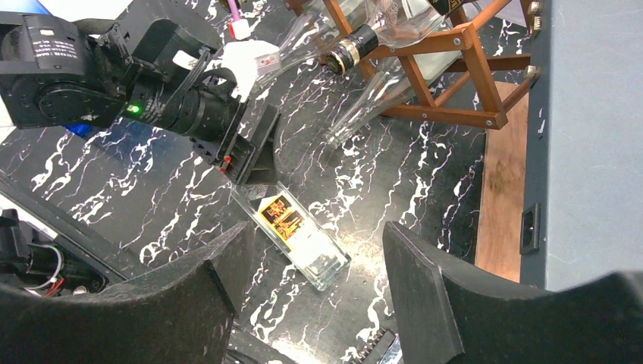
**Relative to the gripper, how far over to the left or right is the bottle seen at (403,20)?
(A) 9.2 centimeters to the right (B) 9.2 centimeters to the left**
A

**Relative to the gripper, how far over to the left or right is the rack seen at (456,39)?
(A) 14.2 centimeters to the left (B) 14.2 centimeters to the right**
B

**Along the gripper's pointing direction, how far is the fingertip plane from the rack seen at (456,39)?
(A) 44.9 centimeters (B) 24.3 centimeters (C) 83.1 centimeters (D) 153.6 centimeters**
B

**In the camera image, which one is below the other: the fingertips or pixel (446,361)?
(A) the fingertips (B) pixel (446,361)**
B

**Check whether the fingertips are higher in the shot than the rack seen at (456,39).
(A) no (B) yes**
A

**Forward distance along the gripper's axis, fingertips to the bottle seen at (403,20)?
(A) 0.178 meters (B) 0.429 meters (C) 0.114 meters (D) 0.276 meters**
D

